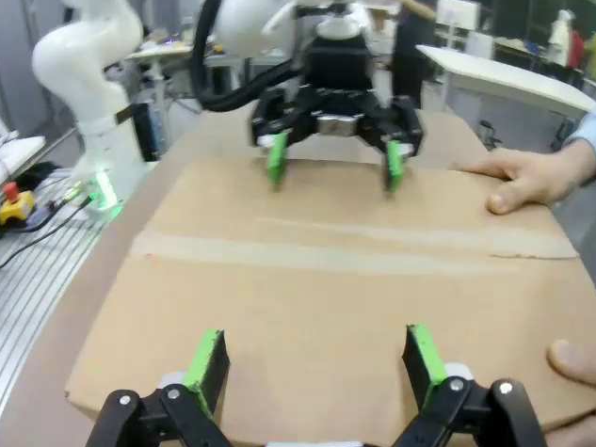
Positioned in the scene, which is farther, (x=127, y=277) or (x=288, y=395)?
(x=127, y=277)

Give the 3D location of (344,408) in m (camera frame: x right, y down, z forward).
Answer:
(0.021, 0.084, 0.137)

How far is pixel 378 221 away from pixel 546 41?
639.4cm

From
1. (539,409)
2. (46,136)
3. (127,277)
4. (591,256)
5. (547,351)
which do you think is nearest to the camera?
(539,409)

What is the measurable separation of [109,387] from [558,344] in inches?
9.37

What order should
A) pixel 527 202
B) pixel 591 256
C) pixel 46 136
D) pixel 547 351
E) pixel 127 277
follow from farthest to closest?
1. pixel 46 136
2. pixel 591 256
3. pixel 527 202
4. pixel 127 277
5. pixel 547 351

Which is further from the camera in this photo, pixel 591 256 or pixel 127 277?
pixel 591 256

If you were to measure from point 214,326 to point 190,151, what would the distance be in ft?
1.478

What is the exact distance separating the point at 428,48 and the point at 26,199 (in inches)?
70.74

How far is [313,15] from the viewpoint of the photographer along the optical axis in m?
0.278

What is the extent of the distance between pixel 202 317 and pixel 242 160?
177 mm

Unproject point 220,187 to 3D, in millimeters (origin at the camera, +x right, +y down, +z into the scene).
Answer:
(-64, -30, 278)

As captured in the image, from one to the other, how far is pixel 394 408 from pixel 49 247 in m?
0.687

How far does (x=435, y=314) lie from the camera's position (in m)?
0.179

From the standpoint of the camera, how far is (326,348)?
0.163 meters

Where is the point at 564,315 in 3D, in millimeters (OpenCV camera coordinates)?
(177, 60, 170)

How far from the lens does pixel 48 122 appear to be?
8.022 feet

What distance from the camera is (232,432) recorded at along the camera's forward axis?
0.418ft

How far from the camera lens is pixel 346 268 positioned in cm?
20.8

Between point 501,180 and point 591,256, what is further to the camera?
point 591,256

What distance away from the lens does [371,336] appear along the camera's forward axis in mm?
169

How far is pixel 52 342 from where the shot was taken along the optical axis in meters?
0.263

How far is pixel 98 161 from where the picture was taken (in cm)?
58.2
